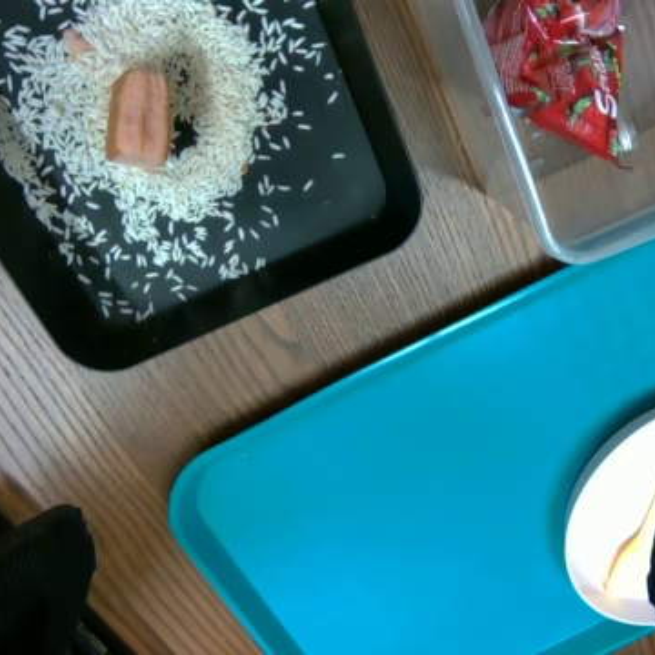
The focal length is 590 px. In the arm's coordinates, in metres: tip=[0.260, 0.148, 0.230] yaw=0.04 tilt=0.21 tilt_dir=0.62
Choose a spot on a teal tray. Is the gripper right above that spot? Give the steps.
Teal tray: at (368, 517)
Spot straight below the gripper: (296, 245)
Offset right in the image ≈ 0.040 m
Offset up in the image ≈ -0.180 m
Image right, in the arm's axes = (cos(yaw), sin(yaw)) = (cos(0.04), sin(0.04)) = (0.999, 0.040)
Image up, in the arm's axes = (-sin(yaw), cos(yaw)) = (-0.040, 0.999)
Move = offset right * image right + offset up * image up = 0.040 * (0.999, 0.040) + (-0.180) * (-0.040, 0.999) = (0.047, -0.178) m
Target = tip + move = (0.260, 0.148) + (0.047, -0.178) = (0.307, -0.030) m
Distance to move = sqrt(0.047^2 + (-0.178)^2) = 0.184 m
Lined up (within 0.02 m)? 0.184 >= 0.02, so no
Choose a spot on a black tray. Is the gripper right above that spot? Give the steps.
Black tray: at (328, 239)
Spot straight below the gripper: (296, 245)
Offset right in the image ≈ 0.017 m
Offset up in the image ≈ 0.003 m
Image right, in the arm's axes = (cos(yaw), sin(yaw)) = (cos(0.04), sin(0.04)) = (0.999, 0.040)
Image up, in the arm's axes = (-sin(yaw), cos(yaw)) = (-0.040, 0.999)
Move = offset right * image right + offset up * image up = 0.017 * (0.999, 0.040) + 0.003 * (-0.040, 0.999) = (0.017, 0.004) m
Target = tip + move = (0.260, 0.148) + (0.017, 0.004) = (0.277, 0.152) m
Distance to move = sqrt(0.017^2 + 0.004^2) = 0.017 m
Lined up (within 0.02 m)? 0.017 < 0.02, so yes
